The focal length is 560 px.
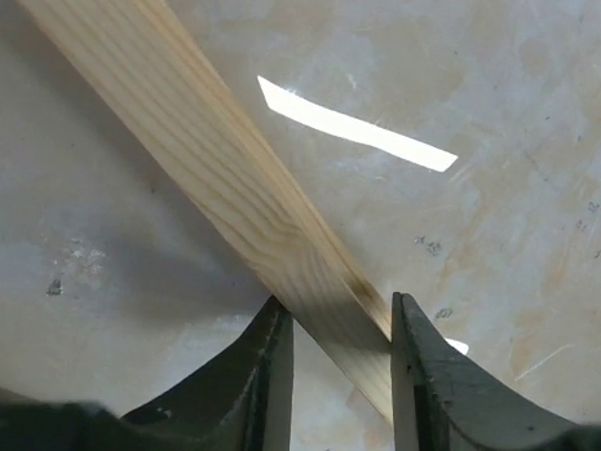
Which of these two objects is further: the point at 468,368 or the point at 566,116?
the point at 566,116

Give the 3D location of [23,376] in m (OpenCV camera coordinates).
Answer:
(-0.068, 0.038, 0.143)

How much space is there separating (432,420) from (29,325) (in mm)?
105

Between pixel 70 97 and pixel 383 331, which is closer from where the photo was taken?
pixel 70 97

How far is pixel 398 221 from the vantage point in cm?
15.4

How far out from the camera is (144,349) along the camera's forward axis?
149 mm

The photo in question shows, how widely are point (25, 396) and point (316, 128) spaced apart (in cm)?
9.9

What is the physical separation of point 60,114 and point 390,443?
0.146 metres

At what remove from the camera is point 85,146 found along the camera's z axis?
124 millimetres

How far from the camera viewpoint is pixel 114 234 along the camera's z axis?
134 mm

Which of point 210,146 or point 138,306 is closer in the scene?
point 210,146

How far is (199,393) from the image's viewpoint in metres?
0.080

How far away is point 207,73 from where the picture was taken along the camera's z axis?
119mm

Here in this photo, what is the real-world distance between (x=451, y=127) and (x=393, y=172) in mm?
20

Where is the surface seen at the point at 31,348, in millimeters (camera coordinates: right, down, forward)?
(-65, 30, 140)

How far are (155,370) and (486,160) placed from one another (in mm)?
107

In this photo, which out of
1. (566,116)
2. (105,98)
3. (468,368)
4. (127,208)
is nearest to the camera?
(468,368)

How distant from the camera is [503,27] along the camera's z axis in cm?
13.8

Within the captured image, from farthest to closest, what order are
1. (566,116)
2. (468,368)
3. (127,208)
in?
(566,116), (127,208), (468,368)

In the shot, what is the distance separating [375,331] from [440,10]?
0.083 m

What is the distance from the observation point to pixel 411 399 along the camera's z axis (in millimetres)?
90

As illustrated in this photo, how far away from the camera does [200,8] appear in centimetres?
11.9

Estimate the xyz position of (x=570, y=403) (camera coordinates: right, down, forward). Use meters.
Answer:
(0.106, 0.070, 0.209)
